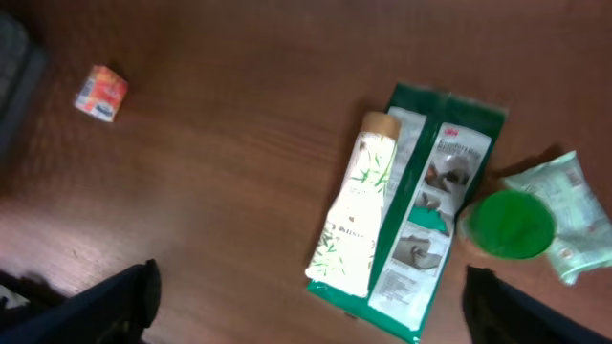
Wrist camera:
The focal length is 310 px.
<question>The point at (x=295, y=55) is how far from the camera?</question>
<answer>47.7 cm.</answer>
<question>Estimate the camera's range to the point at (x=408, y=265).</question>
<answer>35.9 cm.</answer>
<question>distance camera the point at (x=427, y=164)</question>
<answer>38.1 cm.</answer>
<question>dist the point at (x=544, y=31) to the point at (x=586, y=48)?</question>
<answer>5.2 cm.</answer>
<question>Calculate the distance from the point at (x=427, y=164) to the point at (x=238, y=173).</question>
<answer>25.7 cm.</answer>
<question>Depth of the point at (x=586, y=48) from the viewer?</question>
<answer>39.0 cm.</answer>
